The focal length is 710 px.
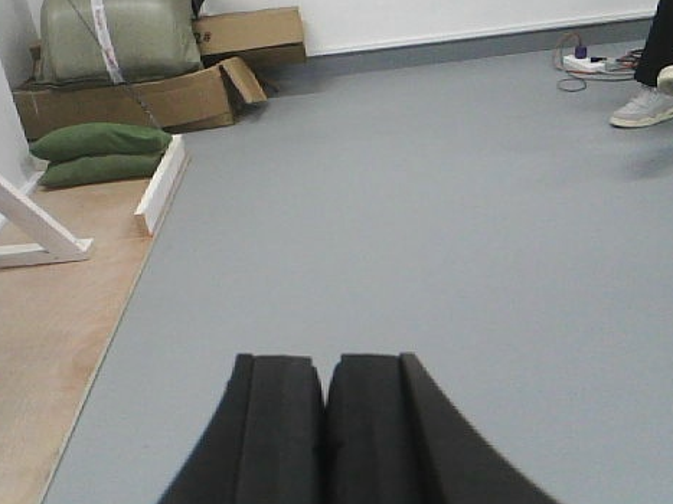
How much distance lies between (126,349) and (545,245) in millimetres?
1084

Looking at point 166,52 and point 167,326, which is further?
point 166,52

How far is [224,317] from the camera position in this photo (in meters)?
1.752

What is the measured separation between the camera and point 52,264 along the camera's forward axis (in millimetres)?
2057

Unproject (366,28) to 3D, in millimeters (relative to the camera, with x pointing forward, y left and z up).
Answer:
(3307, -142, 1051)

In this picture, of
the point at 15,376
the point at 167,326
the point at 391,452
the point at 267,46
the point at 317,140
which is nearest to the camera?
the point at 391,452

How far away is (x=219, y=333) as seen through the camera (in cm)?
169.4

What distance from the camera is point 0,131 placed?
239.4 cm

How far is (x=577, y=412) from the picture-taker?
1.362m

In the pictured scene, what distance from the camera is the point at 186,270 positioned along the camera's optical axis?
1968 mm

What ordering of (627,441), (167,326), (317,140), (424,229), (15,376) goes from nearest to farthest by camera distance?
(627,441), (15,376), (167,326), (424,229), (317,140)

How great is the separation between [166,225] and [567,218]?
3.897 ft

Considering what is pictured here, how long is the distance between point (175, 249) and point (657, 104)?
172.1 centimetres

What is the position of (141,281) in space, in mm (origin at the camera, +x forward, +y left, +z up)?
(1938, 527, -80)

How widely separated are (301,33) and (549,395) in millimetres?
2098

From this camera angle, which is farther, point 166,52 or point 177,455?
point 166,52

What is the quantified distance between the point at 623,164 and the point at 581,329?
87.9cm

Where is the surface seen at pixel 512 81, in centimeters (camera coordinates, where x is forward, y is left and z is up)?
(303.7, -75.0, 73.0)

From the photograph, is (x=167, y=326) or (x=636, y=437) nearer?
(x=636, y=437)

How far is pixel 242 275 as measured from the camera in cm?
190.7

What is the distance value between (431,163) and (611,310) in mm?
943

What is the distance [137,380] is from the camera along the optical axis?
5.161 feet

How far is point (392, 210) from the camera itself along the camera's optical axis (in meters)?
2.139
